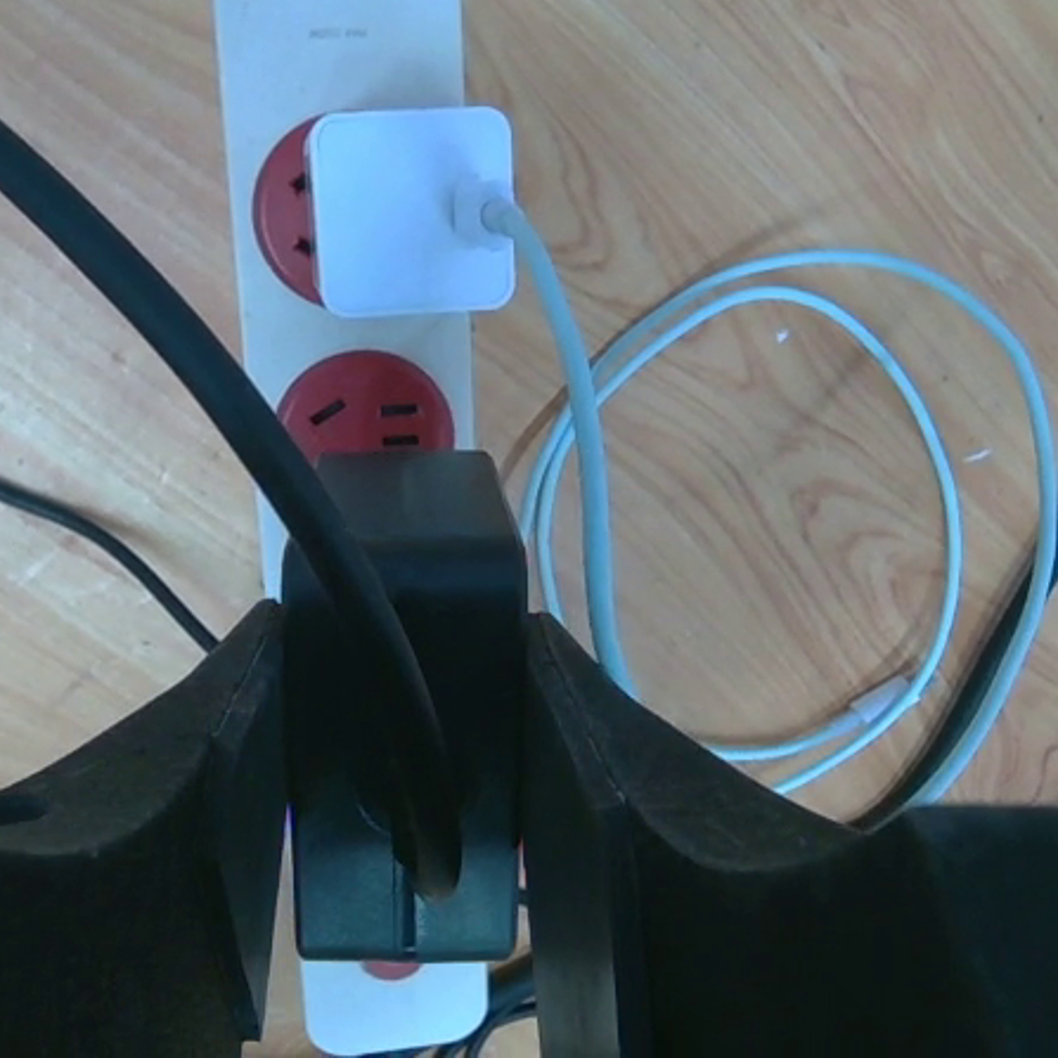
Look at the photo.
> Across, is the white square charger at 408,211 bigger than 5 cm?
no
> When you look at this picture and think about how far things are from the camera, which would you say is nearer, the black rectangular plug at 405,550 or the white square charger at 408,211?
the black rectangular plug
